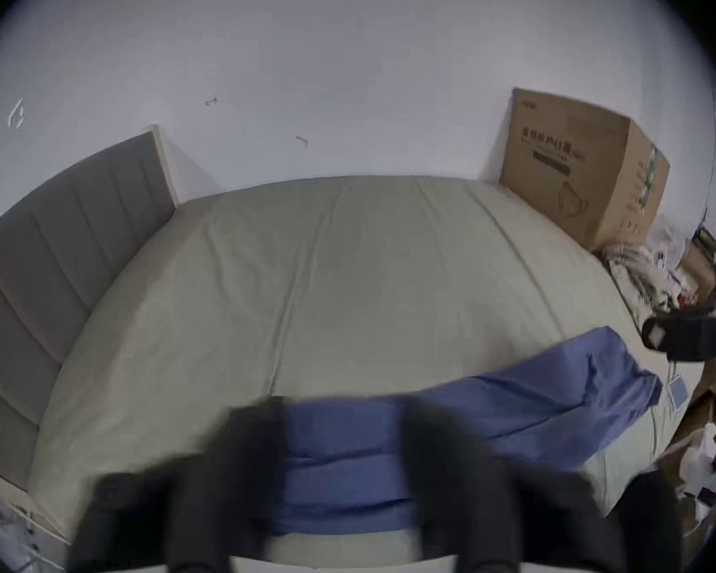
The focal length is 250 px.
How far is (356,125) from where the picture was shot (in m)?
0.82

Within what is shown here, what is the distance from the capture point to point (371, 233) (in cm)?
57.0

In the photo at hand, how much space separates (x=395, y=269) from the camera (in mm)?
466

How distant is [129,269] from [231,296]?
0.43 metres

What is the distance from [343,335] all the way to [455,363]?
0.534 ft

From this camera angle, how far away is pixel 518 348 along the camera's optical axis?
0.33 metres

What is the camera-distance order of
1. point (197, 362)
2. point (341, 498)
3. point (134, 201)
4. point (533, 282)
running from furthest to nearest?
1. point (134, 201)
2. point (533, 282)
3. point (197, 362)
4. point (341, 498)

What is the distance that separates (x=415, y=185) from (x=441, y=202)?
0.17m

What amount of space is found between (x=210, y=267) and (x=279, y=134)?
62.9 centimetres

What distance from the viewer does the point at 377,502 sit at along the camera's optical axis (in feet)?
0.55

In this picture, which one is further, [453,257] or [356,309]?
[453,257]

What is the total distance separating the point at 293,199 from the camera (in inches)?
29.34

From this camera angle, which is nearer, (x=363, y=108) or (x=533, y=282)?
(x=533, y=282)

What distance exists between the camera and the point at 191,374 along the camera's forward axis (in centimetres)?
28.3

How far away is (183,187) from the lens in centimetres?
83.1

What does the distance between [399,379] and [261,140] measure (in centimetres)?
94.5

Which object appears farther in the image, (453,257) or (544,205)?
(544,205)

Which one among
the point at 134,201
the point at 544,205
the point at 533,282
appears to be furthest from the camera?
the point at 544,205

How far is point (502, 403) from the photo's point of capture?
0.26 metres

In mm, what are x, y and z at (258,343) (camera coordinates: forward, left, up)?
(331, 145, -83)

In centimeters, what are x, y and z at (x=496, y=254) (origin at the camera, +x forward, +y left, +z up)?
(51.8, -32.5, 7.7)

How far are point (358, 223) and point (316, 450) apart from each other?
20.06 inches

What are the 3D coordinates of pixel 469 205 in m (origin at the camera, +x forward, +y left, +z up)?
(0.737, -0.368, 0.268)
